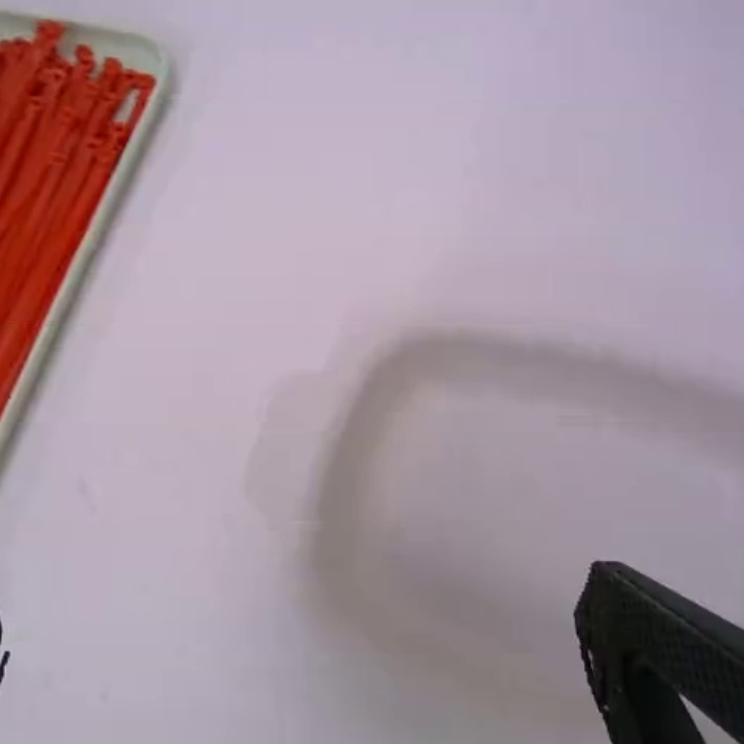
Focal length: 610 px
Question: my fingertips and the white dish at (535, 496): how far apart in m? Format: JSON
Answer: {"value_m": 0.187}

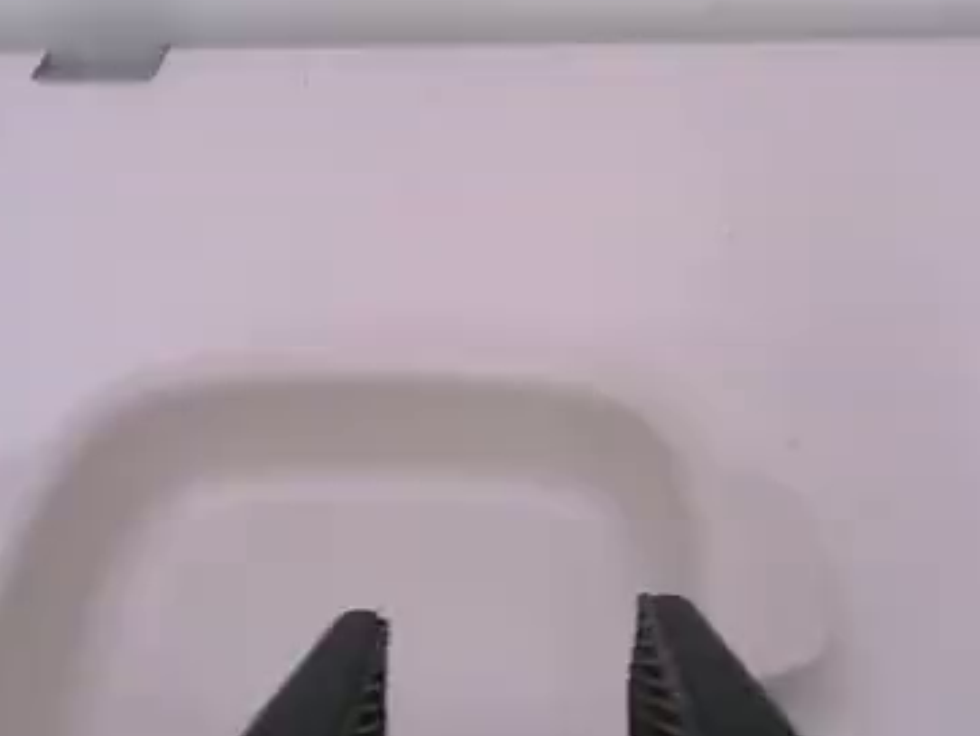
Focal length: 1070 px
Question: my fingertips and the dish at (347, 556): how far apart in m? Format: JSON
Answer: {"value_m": 0.236}

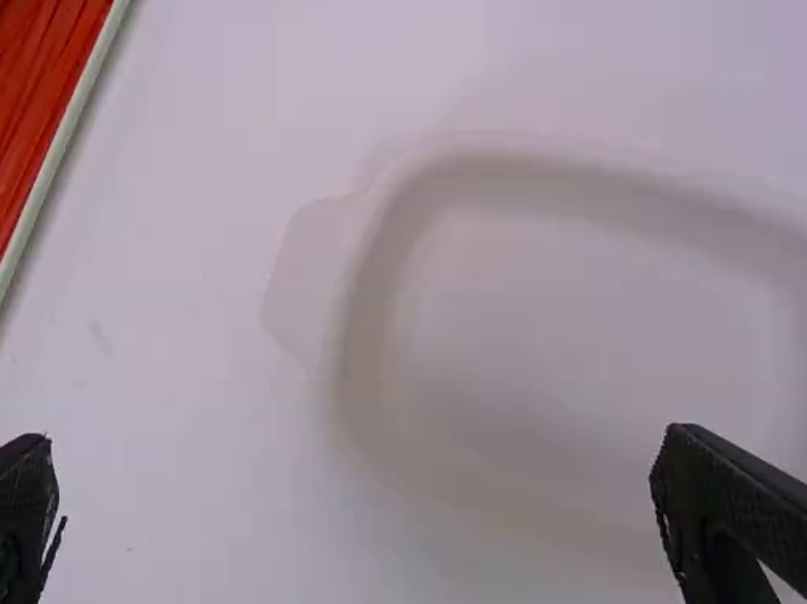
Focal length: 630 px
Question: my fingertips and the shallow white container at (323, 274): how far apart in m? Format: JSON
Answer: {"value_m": 0.136}

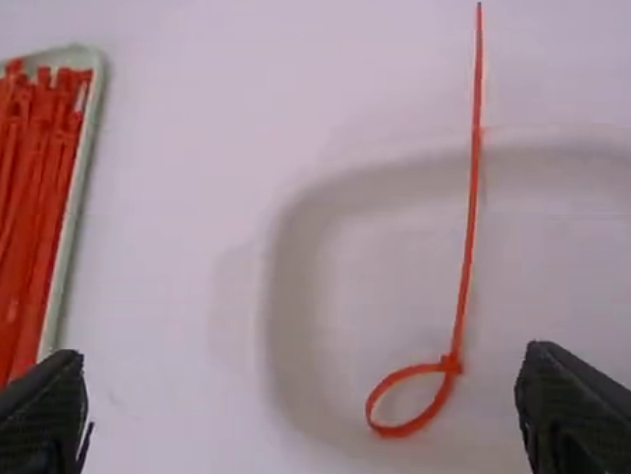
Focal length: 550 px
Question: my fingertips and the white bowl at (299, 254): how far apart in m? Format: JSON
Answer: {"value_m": 0.179}

